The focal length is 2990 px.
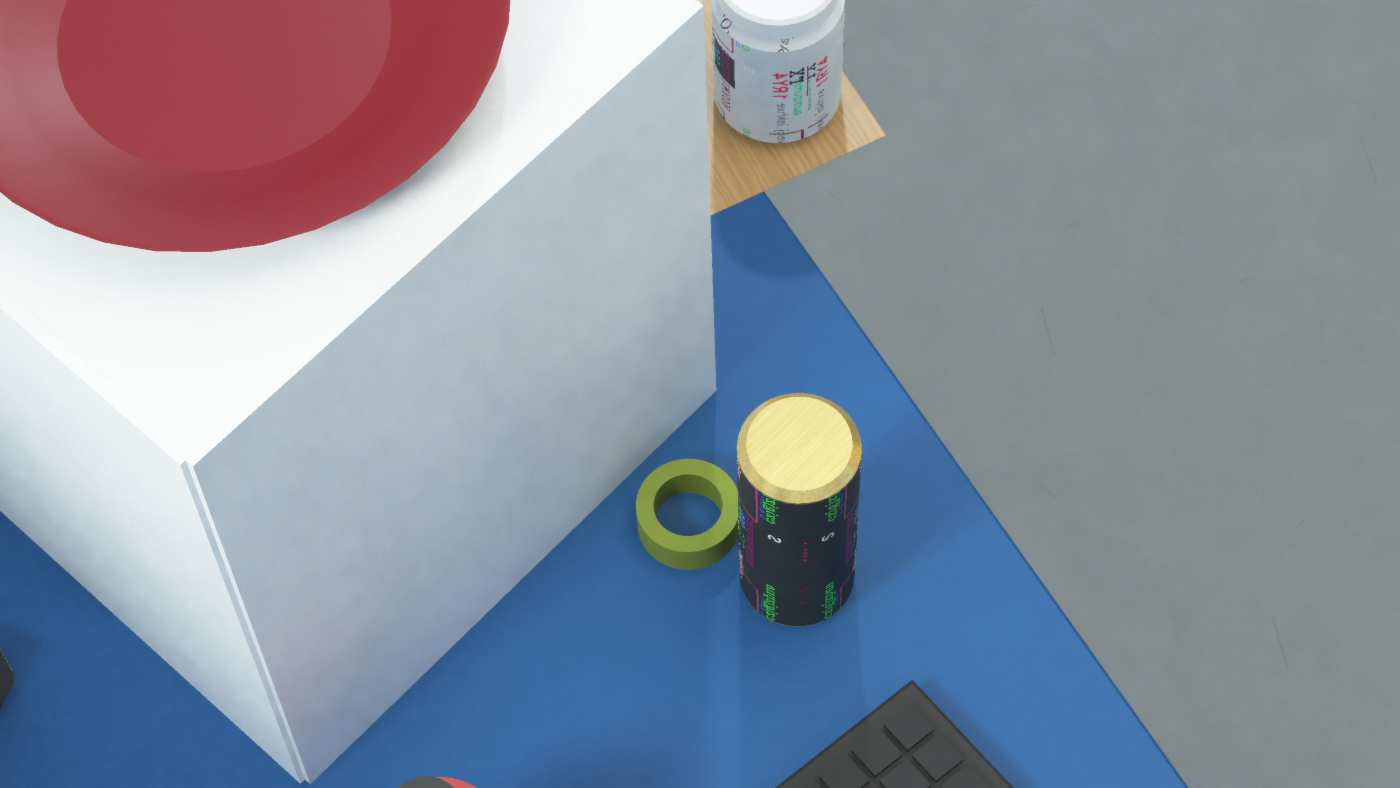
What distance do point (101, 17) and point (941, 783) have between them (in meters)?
0.491

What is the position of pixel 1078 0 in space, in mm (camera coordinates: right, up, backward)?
(312, 325, -2463)

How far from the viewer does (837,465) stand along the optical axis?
1.260 metres

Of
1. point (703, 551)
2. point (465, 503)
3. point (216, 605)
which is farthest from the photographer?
point (703, 551)

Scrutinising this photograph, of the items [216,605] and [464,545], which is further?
[464,545]

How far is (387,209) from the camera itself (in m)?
1.117

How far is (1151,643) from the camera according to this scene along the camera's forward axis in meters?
2.185

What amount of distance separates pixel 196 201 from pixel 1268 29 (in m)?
1.505

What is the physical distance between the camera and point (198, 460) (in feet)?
3.504

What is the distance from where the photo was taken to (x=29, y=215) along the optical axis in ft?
3.672

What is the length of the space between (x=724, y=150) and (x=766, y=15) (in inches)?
4.19

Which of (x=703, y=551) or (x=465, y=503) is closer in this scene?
(x=465, y=503)

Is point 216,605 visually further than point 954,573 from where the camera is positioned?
No

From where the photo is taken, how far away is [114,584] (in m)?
1.327

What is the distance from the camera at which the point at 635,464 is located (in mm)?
1408

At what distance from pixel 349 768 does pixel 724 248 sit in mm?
320

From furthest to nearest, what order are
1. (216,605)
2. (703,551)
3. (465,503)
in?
1. (703,551)
2. (465,503)
3. (216,605)

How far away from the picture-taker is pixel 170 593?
1.247 m

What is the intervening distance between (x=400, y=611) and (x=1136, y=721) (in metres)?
0.334

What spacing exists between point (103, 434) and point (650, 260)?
262mm

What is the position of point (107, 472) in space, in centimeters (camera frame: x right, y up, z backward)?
(-23.2, -3.1, -116.7)

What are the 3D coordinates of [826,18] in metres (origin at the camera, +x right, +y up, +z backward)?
(0.060, 0.179, -1.422)

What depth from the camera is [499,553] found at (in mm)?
1345
